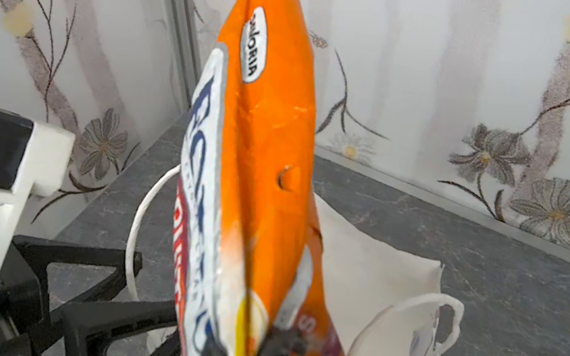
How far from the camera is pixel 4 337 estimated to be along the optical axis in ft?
0.619

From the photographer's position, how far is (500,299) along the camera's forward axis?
60.5 cm

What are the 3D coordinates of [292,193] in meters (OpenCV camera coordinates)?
(0.001, 0.002, 0.095)

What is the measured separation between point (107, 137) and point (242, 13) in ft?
2.210

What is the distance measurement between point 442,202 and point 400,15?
269mm

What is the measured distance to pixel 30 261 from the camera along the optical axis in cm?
26.2

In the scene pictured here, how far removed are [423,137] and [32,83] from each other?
547 millimetres

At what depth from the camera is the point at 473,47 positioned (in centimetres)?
57.2

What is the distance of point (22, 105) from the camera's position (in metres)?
0.561

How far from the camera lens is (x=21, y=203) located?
0.652 ft

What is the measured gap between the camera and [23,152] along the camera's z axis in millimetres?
196

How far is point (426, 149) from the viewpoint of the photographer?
0.697 m

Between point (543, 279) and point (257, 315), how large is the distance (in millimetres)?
631

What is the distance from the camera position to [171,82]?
2.645 feet

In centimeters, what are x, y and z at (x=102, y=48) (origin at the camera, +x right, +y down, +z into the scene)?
(-27.2, -18.3, 64.1)

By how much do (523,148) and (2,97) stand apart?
66.4 cm

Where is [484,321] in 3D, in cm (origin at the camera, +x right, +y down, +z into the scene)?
(22.6, 14.8, 58.9)
